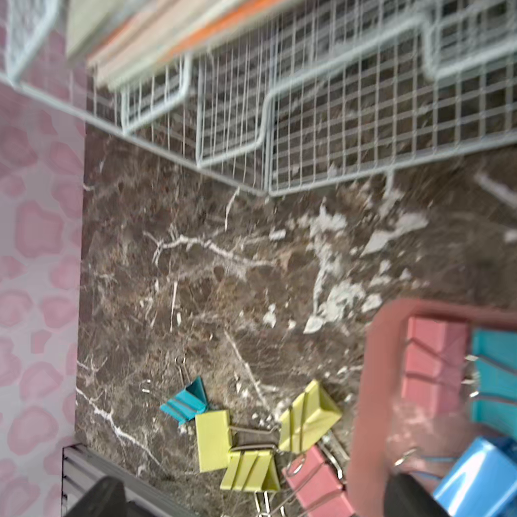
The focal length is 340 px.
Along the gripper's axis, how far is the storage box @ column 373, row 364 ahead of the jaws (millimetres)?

138

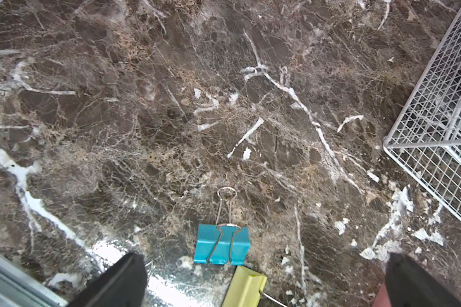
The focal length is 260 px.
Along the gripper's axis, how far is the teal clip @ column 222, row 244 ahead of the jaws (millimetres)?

105

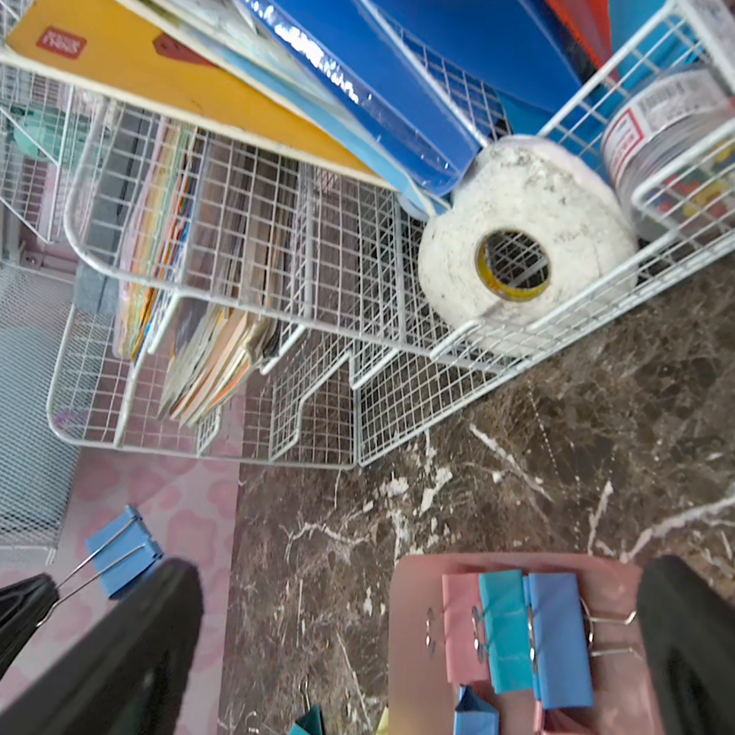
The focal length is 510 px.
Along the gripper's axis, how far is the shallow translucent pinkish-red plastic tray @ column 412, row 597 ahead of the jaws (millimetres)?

147

